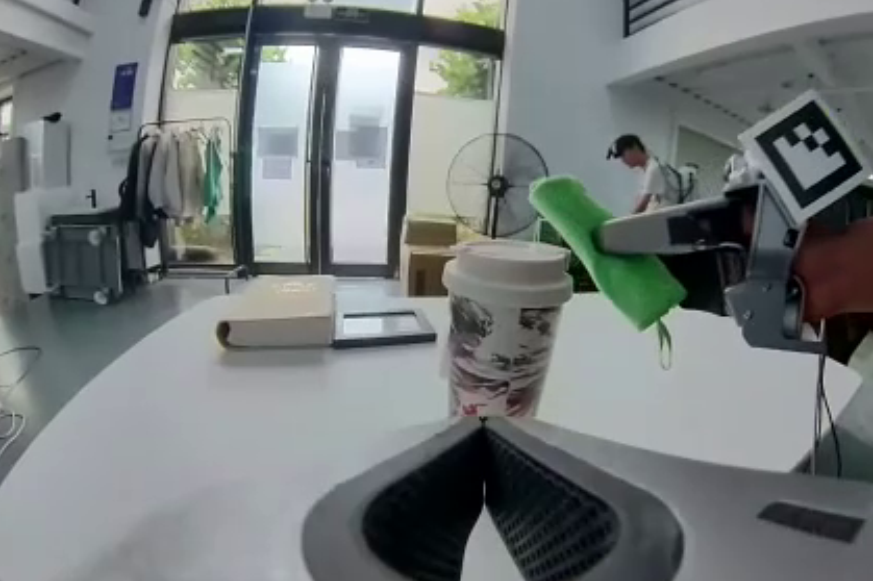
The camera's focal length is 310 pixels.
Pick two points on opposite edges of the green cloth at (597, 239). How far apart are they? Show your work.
Real size ~ 14.5 cm
Edge pixels: (541, 180), (665, 312)
Apparent size = sqrt((665 - 541)**2 + (312 - 180)**2) = 181 px
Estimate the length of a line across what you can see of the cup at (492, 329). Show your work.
Real size ~ 6.7 cm
Edge pixels: (451, 329), (555, 329)
Apparent size = 555 - 451 = 104 px
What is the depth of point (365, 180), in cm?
299.8
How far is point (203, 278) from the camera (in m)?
2.620
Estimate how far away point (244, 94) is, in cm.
240.8
